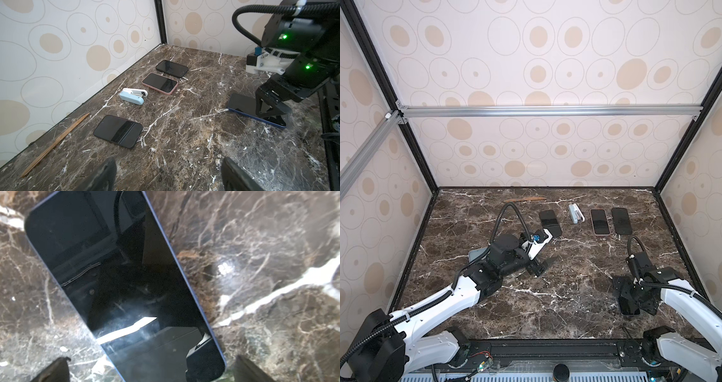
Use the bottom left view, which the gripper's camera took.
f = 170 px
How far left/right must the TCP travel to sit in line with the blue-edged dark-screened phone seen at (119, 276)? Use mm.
left 18mm

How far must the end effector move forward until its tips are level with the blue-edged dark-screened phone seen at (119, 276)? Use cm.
about 2.9cm

